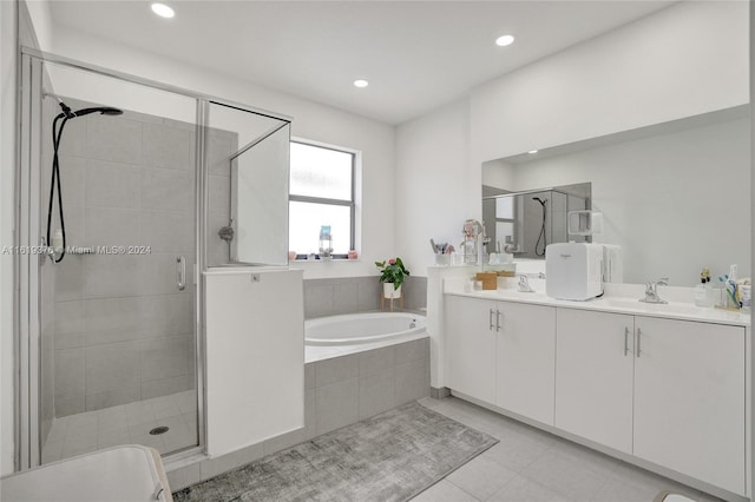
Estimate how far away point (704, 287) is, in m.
2.08
